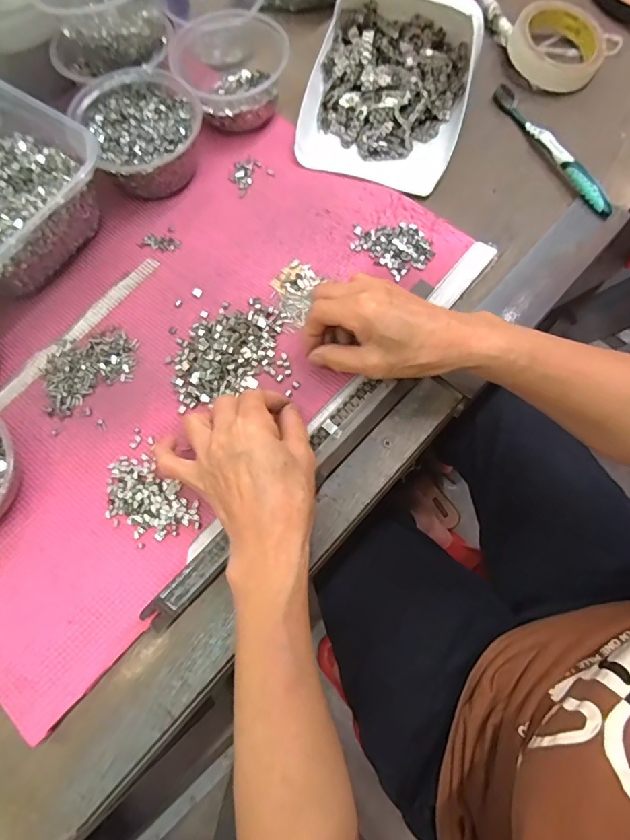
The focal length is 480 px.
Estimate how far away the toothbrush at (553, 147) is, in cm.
47.0
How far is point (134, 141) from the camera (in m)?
0.431
